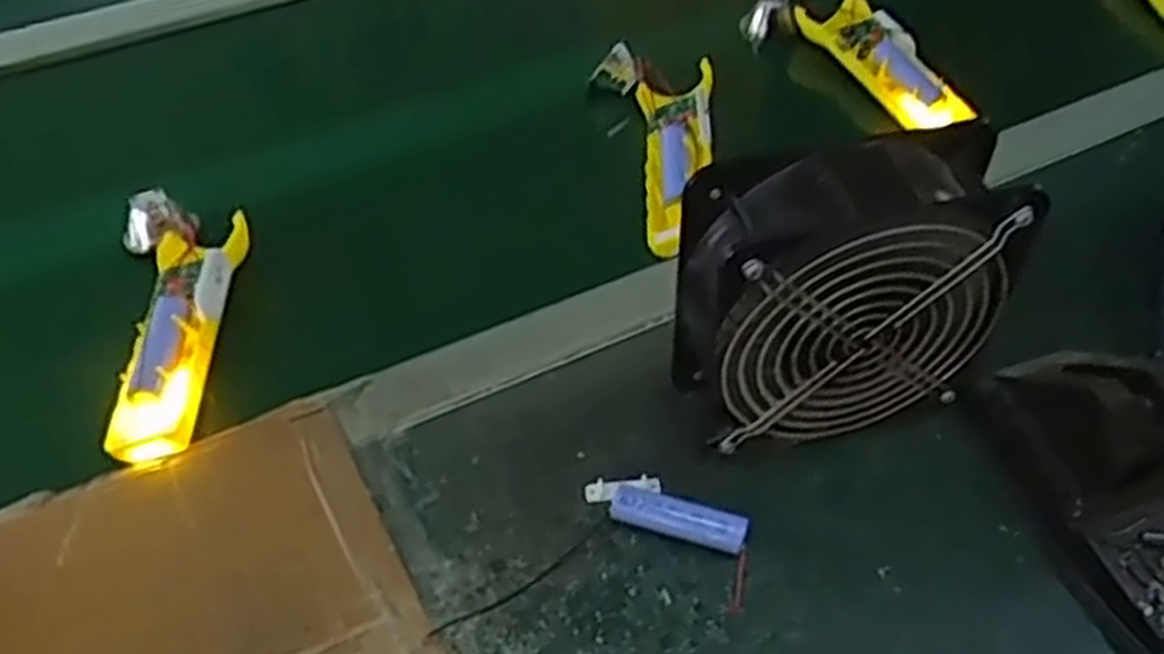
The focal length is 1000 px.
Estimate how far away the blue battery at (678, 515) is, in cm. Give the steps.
Edges: (609, 500), (747, 540)
Physical size ≈ 7.0 cm
Size in the image = √((747 − 609)² + (540 − 500)²) = 144 px
Depth = focal length × physical size ÷ size in the image = 1000 × 7.0 ÷ 144 = 48.6 cm
